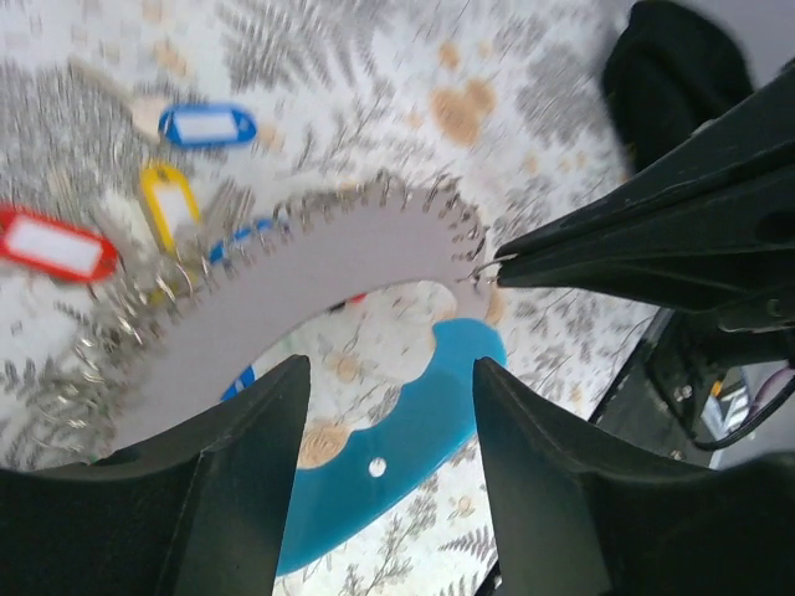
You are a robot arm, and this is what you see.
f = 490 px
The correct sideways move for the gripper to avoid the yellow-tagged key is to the right.
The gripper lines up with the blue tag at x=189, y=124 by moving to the left.
